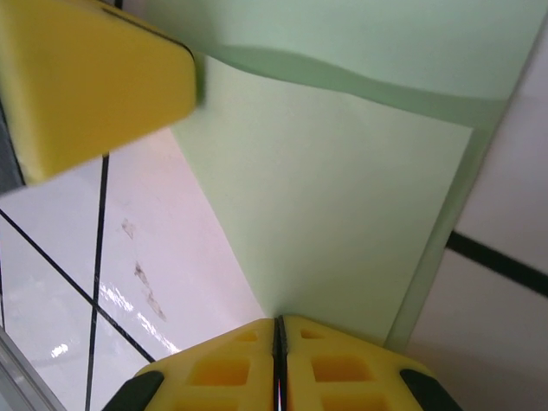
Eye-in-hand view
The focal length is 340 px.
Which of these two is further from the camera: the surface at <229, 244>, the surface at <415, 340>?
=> surface at <229, 244>
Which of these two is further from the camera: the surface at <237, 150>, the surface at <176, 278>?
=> surface at <176, 278>
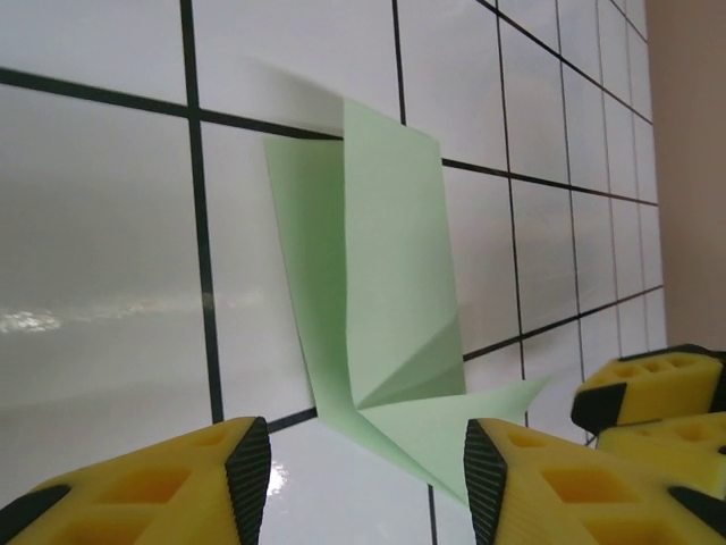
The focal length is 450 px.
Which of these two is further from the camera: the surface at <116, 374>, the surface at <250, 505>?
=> surface at <116, 374>
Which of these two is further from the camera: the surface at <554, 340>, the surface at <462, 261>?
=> surface at <554, 340>
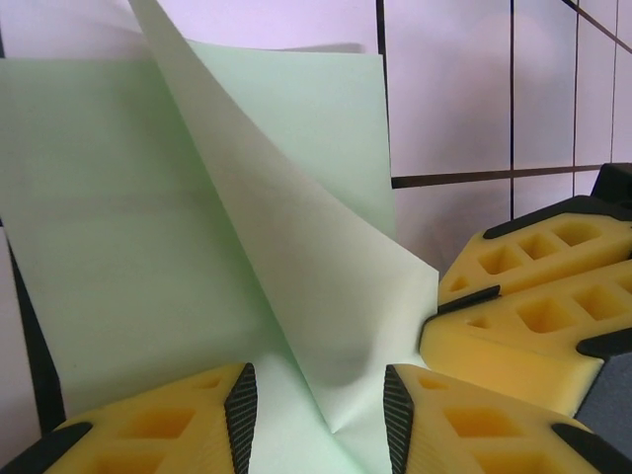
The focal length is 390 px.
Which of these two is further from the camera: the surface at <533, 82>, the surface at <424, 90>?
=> surface at <533, 82>
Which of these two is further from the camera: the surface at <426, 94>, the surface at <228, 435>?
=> surface at <426, 94>
